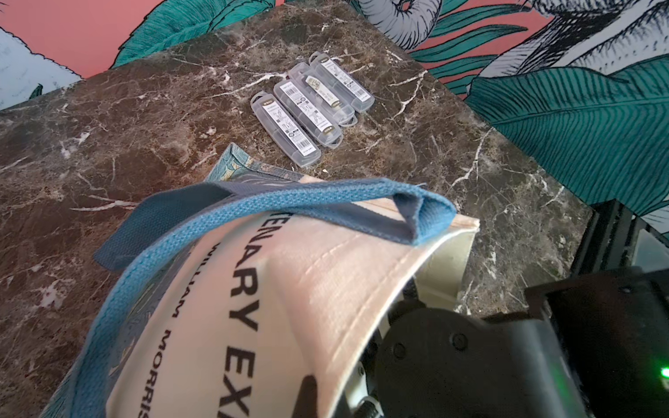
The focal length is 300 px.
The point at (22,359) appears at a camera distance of 26.0 cm.
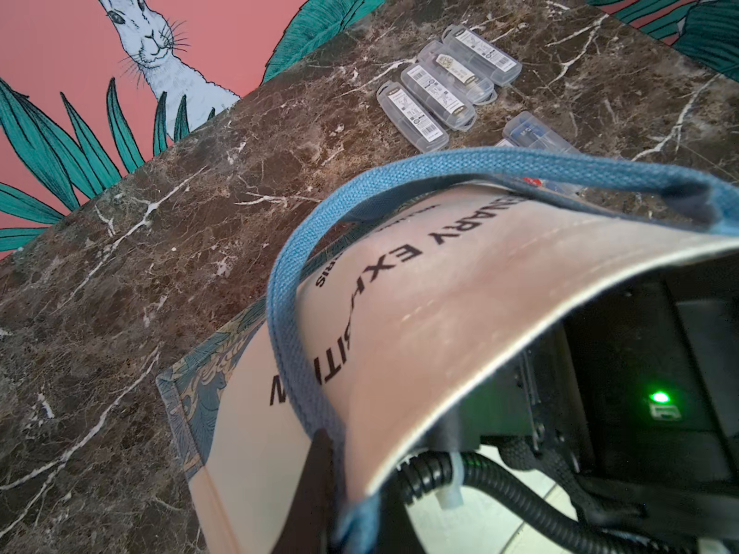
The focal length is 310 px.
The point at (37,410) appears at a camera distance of 36.2 cm.
